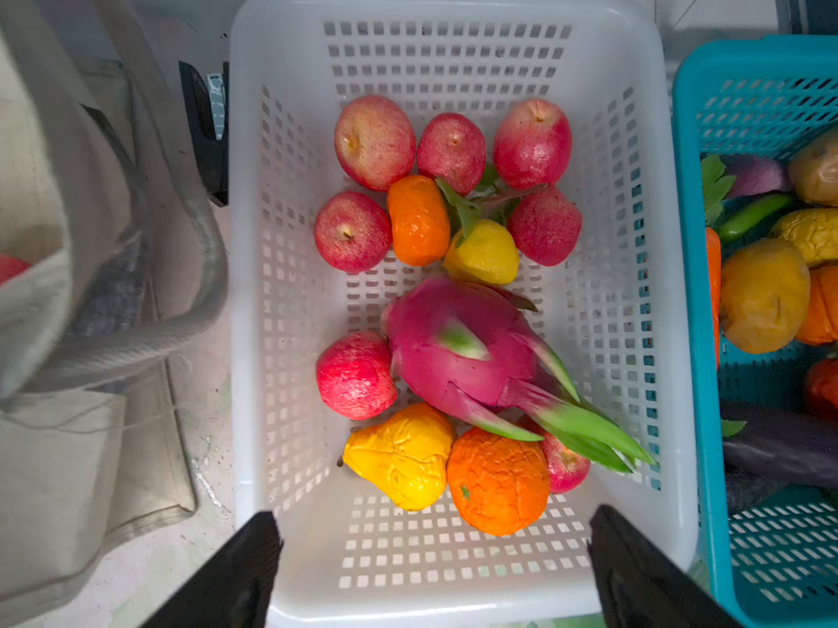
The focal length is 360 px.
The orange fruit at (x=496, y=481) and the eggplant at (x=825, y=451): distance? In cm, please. 23.9
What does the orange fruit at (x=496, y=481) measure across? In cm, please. 6.6
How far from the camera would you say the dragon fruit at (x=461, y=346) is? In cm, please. 20.8
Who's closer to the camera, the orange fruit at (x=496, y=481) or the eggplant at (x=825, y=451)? orange fruit
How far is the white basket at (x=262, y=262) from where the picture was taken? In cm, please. 21.4
